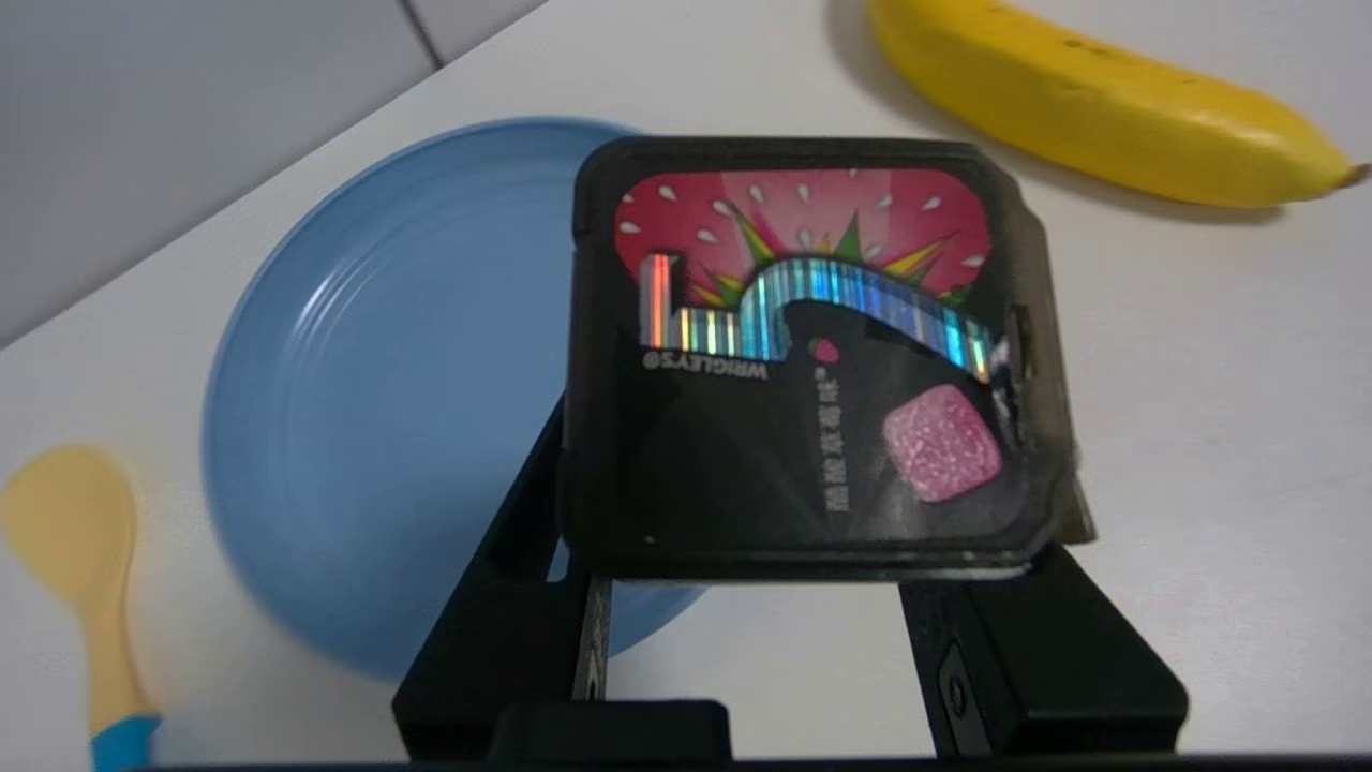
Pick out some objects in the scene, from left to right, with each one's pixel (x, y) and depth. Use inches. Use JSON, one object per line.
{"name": "yellow spoon", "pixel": [69, 514], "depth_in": 9.7}
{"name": "blue plate", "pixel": [383, 383], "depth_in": 10.0}
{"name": "yellow banana", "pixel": [1082, 103], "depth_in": 9.2}

